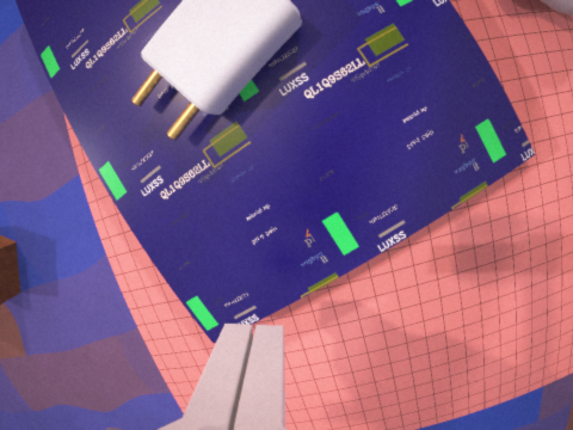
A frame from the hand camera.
What's the camera's distance to the charger at <215, 50>? A rough figure will do.
about 10 centimeters

depth of the book at <287, 147>
A rough figure will do.
about 12 centimeters

From the camera's viewpoint, is the spot at <111, 47> closer in than the spot at <93, 247>? Return a boolean.
true

Where along the depth axis is the spot at <427, 363>, counting from the camera? A rough figure will do.
about 16 centimeters

How far from the camera would you say the spot at <173, 116> is? A rough figure will do.
about 12 centimeters

I'd like to know the distance between the book at <287, 147> and the charger at <215, 50>. A rough figure will do.
about 4 centimeters

What is the distance between the camera and the spot at <217, 192>? A rough figure will do.
about 13 centimeters

distance from camera to the spot at <196, 275>? A rough figure will do.
about 14 centimeters

